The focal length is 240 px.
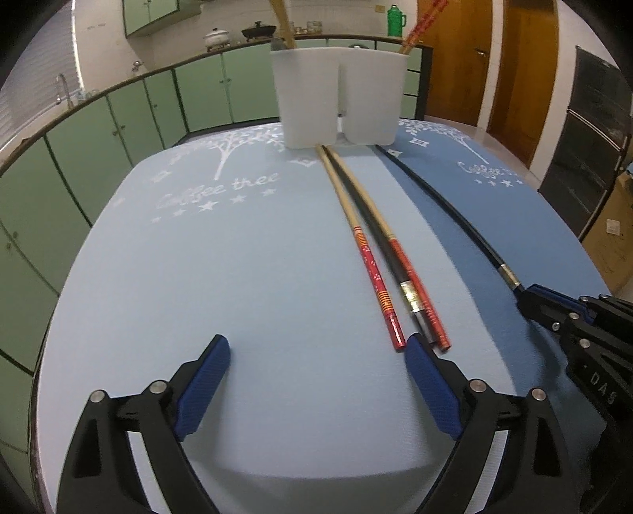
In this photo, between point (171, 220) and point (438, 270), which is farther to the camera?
point (171, 220)

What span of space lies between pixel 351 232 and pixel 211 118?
2215mm

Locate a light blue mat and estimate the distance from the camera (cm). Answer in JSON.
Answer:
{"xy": [197, 276], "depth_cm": 14.7}

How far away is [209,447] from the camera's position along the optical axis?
0.084 metres

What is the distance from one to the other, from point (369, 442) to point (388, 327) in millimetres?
60

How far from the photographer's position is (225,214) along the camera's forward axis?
18.6 cm

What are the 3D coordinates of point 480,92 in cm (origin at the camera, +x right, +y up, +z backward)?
(180.6, 194.6, -166.0)

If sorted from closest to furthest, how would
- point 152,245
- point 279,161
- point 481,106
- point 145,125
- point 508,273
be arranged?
point 508,273
point 152,245
point 279,161
point 145,125
point 481,106

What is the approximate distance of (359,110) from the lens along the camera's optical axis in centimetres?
22.8

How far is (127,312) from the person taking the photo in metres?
0.130

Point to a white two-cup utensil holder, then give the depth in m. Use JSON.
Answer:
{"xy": [340, 94], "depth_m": 0.213}

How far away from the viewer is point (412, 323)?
122 millimetres

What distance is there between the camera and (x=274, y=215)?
18.1 centimetres

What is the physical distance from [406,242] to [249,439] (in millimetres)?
152

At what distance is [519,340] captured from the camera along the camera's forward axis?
0.351ft

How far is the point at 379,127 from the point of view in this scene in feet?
0.804

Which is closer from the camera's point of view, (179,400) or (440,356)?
(179,400)

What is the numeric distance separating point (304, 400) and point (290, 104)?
0.856ft

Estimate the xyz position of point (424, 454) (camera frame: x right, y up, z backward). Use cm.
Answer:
(5.0, -8.6, -7.9)
